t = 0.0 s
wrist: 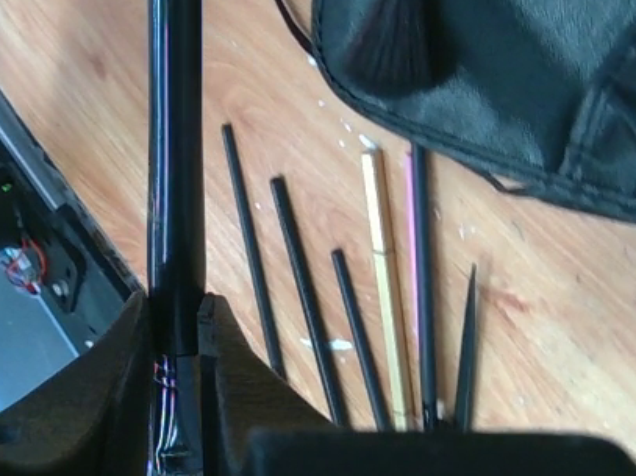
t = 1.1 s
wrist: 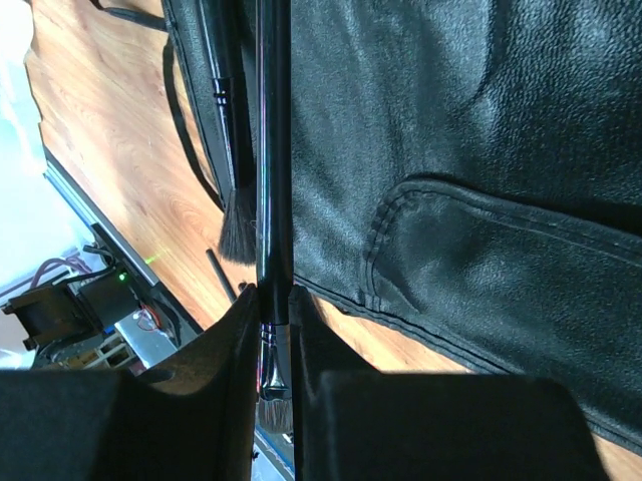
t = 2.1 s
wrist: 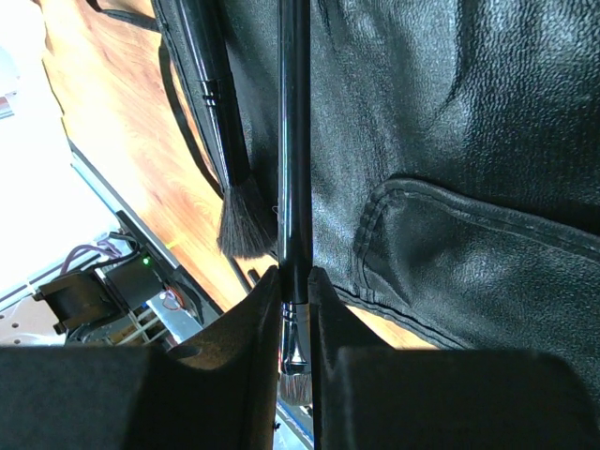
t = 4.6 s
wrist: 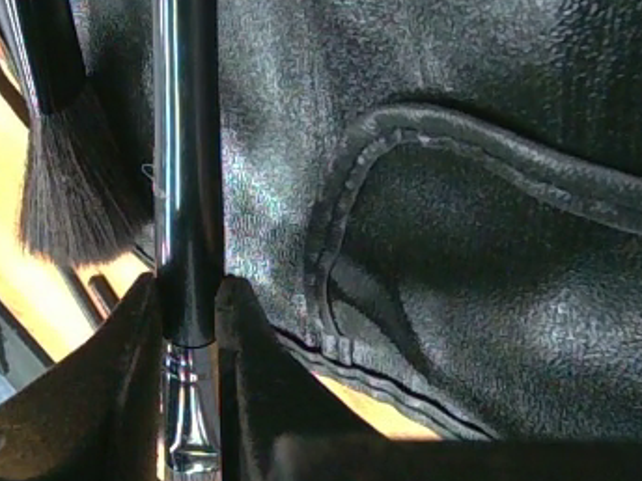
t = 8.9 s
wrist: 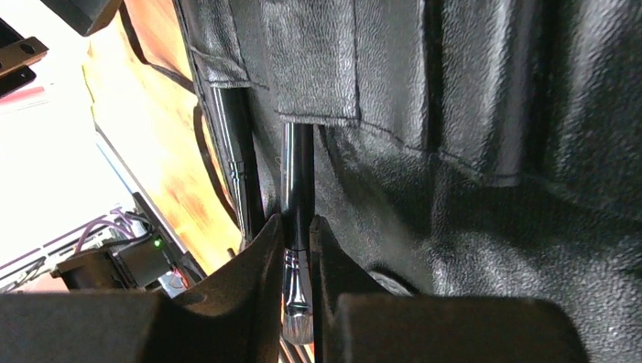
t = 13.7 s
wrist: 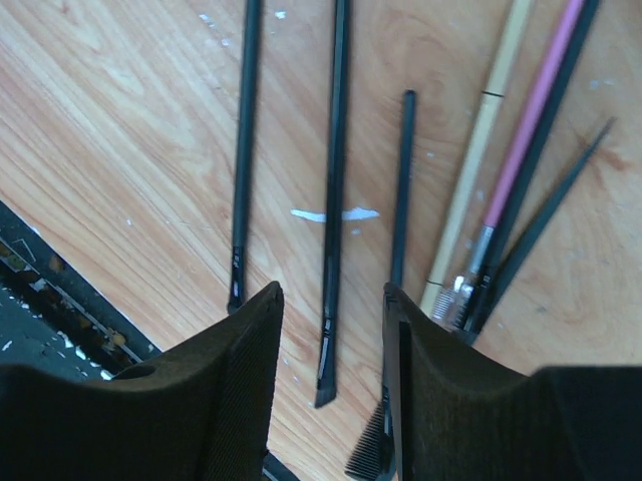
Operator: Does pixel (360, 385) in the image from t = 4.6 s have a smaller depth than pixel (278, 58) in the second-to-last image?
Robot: Nope.
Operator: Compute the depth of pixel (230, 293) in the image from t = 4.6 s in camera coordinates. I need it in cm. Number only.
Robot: 12.7
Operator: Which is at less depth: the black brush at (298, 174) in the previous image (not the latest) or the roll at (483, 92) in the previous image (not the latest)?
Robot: roll
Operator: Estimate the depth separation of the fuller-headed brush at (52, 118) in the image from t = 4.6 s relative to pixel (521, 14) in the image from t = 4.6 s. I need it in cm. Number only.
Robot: 6.5
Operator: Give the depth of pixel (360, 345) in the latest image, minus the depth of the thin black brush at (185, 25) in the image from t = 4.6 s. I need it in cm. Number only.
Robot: 8.3
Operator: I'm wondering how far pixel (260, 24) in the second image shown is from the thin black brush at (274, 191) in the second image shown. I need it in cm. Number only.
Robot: 4.3
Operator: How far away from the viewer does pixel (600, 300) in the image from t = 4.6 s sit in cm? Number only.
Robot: 10.7
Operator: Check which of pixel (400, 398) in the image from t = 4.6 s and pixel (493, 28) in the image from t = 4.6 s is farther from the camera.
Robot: pixel (400, 398) in the image from t = 4.6 s
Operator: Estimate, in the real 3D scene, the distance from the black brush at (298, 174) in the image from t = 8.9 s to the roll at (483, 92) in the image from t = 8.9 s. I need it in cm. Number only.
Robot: 6.6
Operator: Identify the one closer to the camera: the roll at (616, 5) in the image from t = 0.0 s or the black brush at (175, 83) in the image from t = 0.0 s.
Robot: black brush
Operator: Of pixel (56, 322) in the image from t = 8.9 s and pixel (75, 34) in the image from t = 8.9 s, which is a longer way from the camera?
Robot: pixel (75, 34) in the image from t = 8.9 s
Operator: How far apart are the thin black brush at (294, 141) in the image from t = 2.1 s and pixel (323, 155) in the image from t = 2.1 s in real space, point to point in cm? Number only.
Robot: 3.5
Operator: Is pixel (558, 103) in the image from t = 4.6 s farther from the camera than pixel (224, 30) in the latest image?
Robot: Nope.
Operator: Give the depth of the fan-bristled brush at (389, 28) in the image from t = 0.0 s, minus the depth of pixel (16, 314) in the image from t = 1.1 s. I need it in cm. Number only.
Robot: -23.7
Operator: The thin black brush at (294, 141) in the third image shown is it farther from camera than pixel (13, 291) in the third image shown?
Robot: Nope.
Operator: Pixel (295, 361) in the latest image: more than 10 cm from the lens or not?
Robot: Yep.
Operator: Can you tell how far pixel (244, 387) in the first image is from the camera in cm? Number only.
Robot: 8.9
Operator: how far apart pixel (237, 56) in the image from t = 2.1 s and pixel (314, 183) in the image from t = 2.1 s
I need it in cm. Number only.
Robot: 5.8
